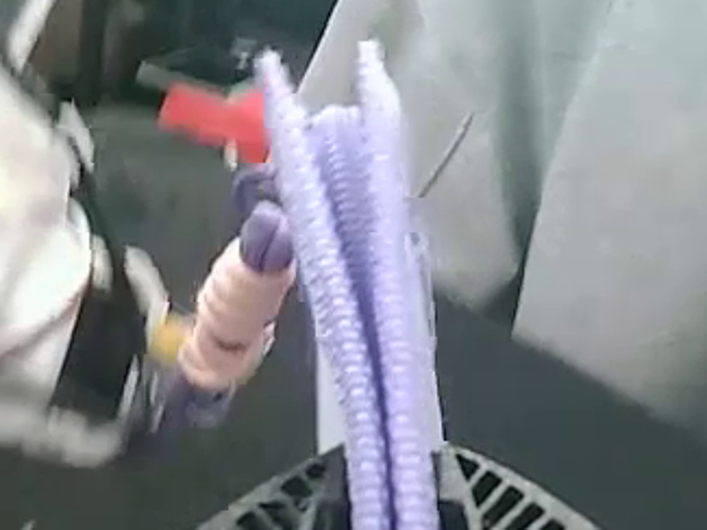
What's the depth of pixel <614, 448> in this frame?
477 mm
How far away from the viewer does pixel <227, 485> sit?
407 mm
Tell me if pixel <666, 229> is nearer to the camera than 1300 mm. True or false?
true
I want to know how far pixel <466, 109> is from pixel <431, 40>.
59 mm
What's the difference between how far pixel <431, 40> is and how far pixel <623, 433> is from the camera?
259 mm
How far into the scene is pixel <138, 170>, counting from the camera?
665 mm
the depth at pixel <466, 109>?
745 mm
